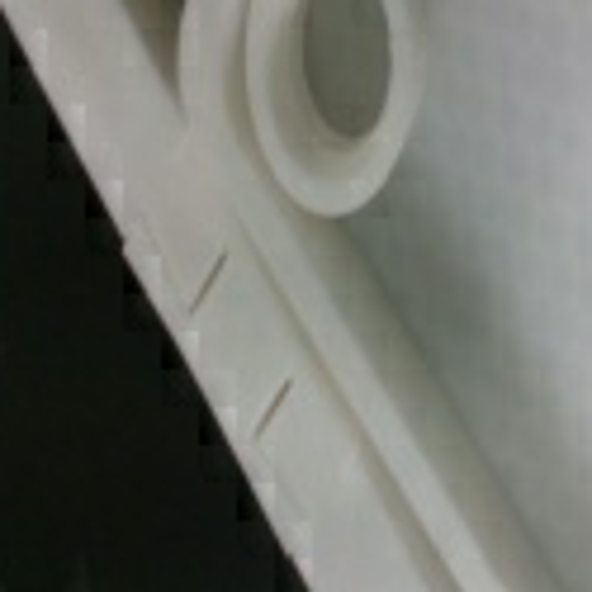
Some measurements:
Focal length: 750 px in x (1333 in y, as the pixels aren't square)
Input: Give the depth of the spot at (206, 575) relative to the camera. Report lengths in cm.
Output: about 20.1 cm
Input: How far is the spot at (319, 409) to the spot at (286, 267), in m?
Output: about 0.018 m
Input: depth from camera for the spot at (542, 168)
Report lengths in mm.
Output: about 158 mm
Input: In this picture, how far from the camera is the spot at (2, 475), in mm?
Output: about 215 mm
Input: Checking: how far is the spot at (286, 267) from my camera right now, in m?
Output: about 0.151 m
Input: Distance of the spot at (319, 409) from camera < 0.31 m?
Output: yes
